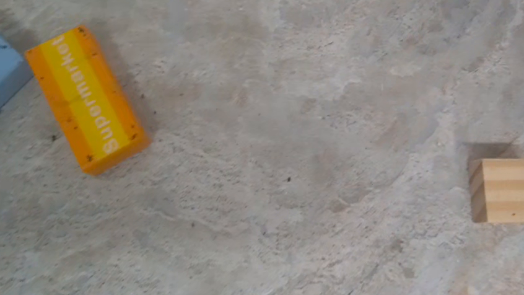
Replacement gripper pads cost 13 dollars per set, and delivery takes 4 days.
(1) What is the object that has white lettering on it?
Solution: It is an orange and yellow block labelled "Supermarket".
(2) I'm curious how long the orange block located at [85, 98] is.
Solution: 6.1 cm.
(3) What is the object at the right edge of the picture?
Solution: It is a light brown block that appears to be made of wood.
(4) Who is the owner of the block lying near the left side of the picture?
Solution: The photo does not show who owns the block, so I cannot tell.
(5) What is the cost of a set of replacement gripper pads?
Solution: A set of replacement gripper pads costs 13 dollars.
